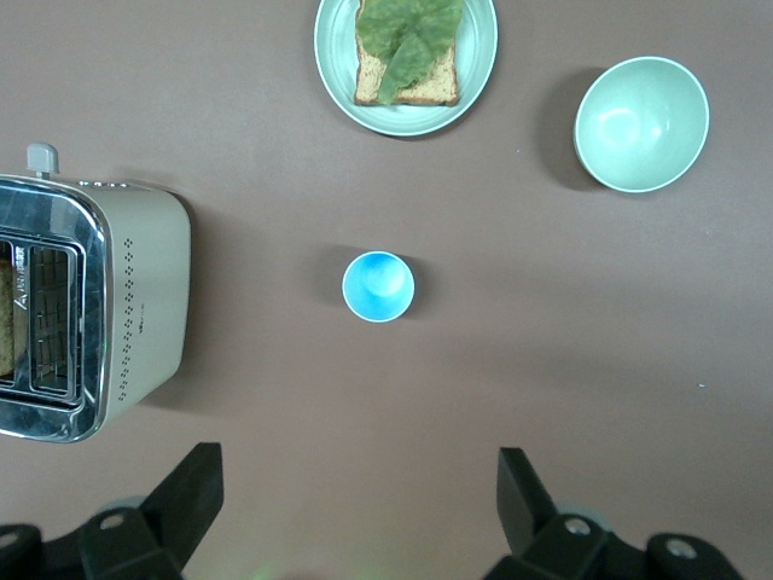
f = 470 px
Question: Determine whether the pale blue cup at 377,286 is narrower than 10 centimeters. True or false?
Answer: True.

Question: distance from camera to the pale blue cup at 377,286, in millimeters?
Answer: Approx. 579 millimeters.

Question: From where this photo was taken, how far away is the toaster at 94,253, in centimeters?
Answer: Approx. 40.9 centimeters.

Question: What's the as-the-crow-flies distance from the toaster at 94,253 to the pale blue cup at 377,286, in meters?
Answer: Approx. 0.299 meters.

